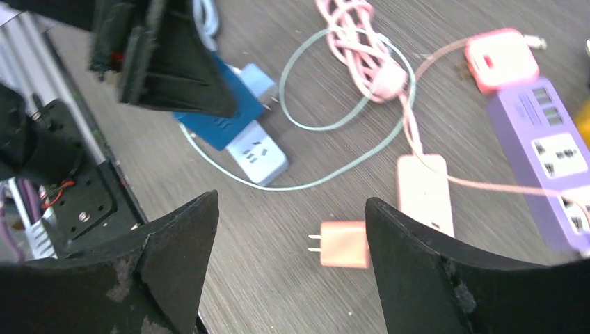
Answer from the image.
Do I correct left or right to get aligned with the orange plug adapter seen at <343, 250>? right
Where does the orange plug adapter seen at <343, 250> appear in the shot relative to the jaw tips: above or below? below
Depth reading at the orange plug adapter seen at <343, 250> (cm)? 27.6
